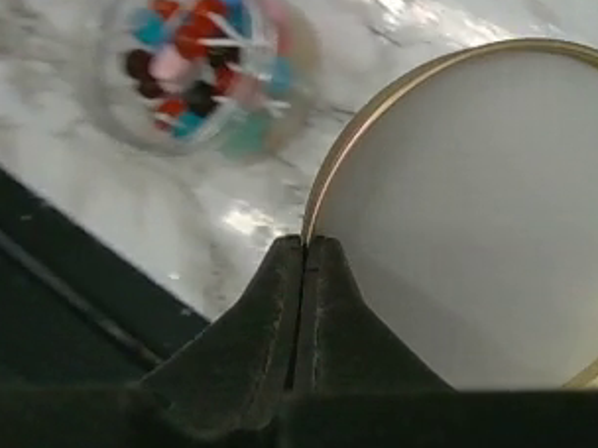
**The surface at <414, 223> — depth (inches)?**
It's roughly 5.9 inches from the lens.

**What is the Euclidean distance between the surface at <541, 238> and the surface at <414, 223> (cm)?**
Close to 2.6 centimeters.

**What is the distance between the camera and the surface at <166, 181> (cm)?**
Looks like 36.7 centimeters.

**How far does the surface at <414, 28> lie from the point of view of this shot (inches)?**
12.3 inches, roughly.

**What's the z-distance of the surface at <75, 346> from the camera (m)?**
Approximately 0.390 meters.

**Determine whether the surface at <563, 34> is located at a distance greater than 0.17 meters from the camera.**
Yes

